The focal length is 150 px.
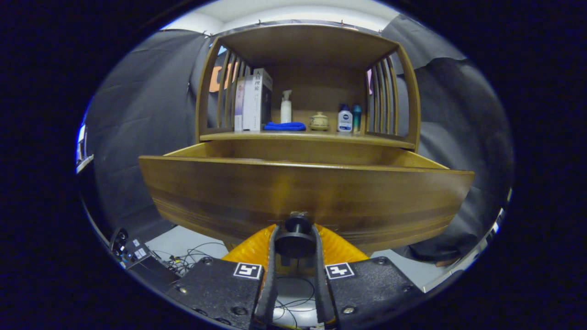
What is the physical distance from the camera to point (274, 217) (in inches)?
5.82

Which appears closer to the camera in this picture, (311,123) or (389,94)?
(389,94)

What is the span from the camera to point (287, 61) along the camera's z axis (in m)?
0.485

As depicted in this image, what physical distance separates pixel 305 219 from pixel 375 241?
0.115m

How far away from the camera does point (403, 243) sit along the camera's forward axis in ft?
0.533

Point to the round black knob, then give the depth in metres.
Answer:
[296,238], 0.108 metres

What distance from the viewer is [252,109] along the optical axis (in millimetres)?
452

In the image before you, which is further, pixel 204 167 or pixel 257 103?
pixel 257 103

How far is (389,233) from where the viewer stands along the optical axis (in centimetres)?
15.7

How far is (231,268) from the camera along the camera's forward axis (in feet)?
0.201

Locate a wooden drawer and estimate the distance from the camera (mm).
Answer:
(303, 196), 140 mm

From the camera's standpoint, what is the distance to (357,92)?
21.54 inches

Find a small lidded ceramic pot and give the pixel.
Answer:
[318, 122]

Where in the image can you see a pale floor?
(170, 240)

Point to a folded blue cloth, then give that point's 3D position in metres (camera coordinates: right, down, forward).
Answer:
(285, 126), at (-0.042, -0.172, 0.482)

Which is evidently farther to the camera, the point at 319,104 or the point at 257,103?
the point at 319,104

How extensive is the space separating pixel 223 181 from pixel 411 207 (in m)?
0.221

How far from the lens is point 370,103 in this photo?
1.738ft

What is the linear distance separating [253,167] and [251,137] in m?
0.189

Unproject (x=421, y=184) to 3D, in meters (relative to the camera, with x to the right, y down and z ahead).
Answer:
(0.148, 0.018, 0.133)

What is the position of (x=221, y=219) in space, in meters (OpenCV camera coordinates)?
(-0.091, 0.066, 0.154)

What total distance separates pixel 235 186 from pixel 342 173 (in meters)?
0.103

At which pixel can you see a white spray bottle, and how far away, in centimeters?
(286, 108), 55.3 centimeters
